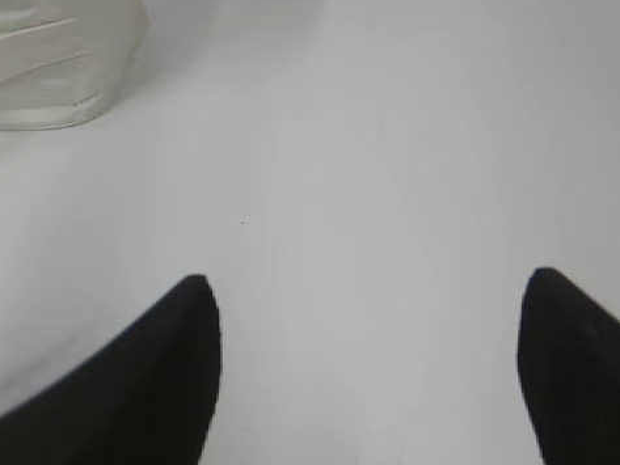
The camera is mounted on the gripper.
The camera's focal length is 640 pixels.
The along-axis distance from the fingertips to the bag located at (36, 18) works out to 300 millimeters.
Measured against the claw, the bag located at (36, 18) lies left.
